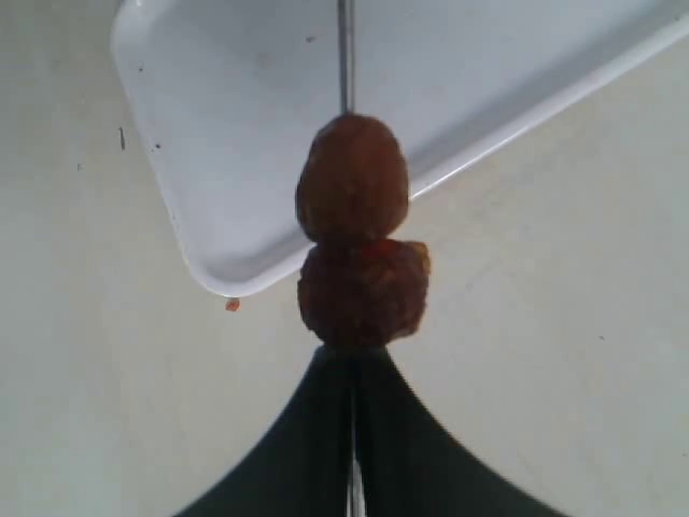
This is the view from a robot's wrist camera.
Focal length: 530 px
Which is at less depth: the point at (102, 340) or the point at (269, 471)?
The point at (269, 471).
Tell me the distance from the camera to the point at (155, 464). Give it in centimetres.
Around 24.0cm.
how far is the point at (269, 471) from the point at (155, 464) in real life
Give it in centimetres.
Around 19.7cm.
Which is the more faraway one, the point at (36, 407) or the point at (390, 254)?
The point at (36, 407).
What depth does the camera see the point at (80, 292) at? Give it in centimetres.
Around 27.8cm.
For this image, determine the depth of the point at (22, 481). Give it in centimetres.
Around 26.7cm.
